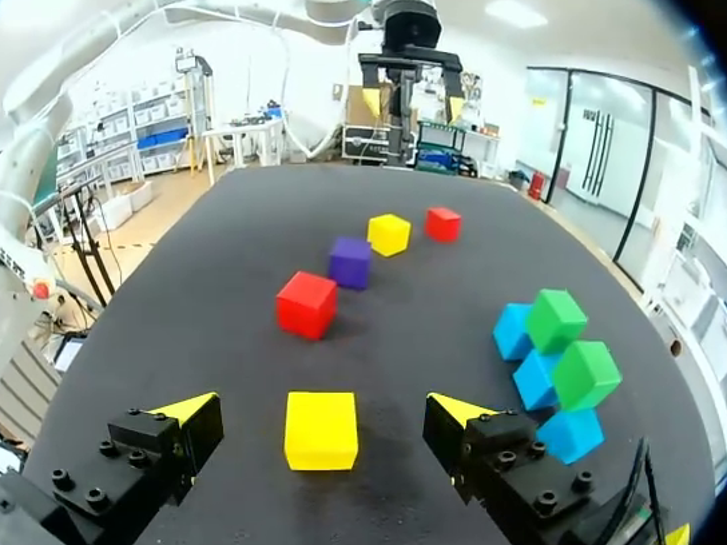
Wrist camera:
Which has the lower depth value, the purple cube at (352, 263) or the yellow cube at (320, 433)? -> The yellow cube
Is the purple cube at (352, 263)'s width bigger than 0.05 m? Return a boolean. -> False
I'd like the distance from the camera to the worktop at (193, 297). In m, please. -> 0.216 m
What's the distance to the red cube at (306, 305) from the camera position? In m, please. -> 0.170 m
